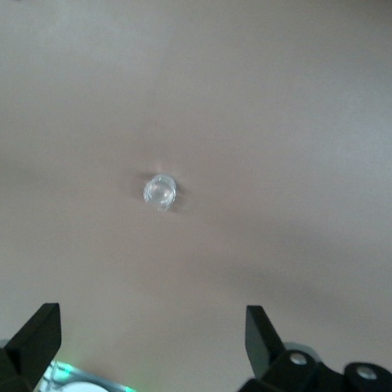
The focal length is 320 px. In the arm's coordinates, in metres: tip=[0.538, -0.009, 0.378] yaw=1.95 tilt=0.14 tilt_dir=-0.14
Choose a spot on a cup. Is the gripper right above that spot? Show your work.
Cup: at (159, 190)
Going straight down, the gripper lands at: (183, 180)
Error right in the picture ≈ -0.036 m
Error up in the picture ≈ -0.010 m
Picture right, in the arm's axes = (cos(yaw), sin(yaw)) = (cos(1.95), sin(1.95)) = (-0.370, 0.929)
Picture up, in the arm's axes = (-sin(yaw), cos(yaw)) = (-0.929, -0.370)
Move = error right × picture right + error up × picture up = -0.036 × (-0.370, 0.929) + (-0.010) × (-0.929, -0.370) = (0.023, -0.030) m
Target = tip + move = (0.538, -0.009) + (0.023, -0.030) = (0.561, -0.039) m
Length of the move = √(0.023² + (-0.030)²) = 0.038 m
Lined up (within 0.02 m)? 0.038 ≥ 0.02, so no
